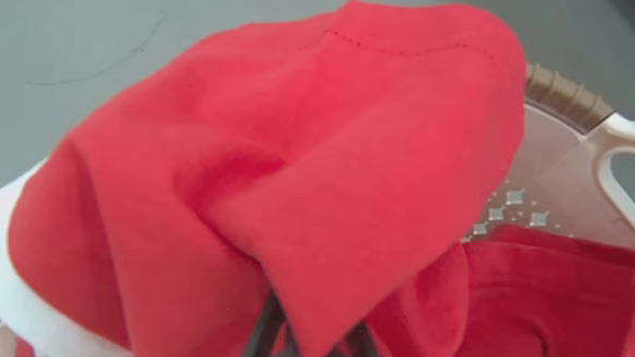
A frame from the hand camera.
Input: Tell me the distance between the surface at (607, 191) and the surface at (615, 242). [cm] Number only.
Output: 2.1
Input: distance from the surface at (88, 10) to the surface at (59, 53)? [cm] Number only.
Output: 3.5
Input: Distance of the surface at (59, 53) from the lens? [cm] Number only.
Output: 33.3
Input: Which is more close to camera, the surface at (542, 183) or the surface at (88, 10)?
Output: surface at (542, 183)
Input: Less than 40 cm between the lens and the surface at (607, 191)? True or false?
Output: true
